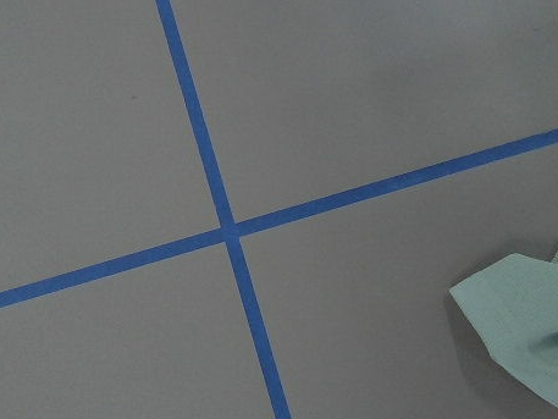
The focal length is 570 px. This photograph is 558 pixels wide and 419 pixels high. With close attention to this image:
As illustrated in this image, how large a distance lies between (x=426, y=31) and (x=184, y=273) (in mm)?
247

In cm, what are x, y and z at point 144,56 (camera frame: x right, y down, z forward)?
(-9.7, -11.1, 40.7)

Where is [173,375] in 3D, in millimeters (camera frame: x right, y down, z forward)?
(-70, 111, 379)

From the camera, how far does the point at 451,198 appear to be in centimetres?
40.2

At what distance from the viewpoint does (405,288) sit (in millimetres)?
392

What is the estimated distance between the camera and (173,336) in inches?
15.04

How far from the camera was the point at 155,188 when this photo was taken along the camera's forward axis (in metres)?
0.40

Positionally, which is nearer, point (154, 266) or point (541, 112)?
point (154, 266)

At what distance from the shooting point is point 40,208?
390mm

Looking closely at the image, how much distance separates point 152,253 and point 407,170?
187 millimetres

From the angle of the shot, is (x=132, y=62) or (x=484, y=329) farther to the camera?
(x=132, y=62)

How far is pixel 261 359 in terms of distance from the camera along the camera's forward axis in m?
0.38

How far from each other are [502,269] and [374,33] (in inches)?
7.43

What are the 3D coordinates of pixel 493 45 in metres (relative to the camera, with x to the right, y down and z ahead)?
(0.157, -0.120, 0.418)

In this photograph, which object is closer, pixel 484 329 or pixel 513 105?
pixel 484 329

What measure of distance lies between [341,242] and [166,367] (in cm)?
14.5

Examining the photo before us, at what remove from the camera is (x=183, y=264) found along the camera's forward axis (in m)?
0.39

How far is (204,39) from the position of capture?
41.0 centimetres

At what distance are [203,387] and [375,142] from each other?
0.21 metres

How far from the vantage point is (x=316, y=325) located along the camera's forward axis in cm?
38.7

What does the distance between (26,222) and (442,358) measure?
0.30m
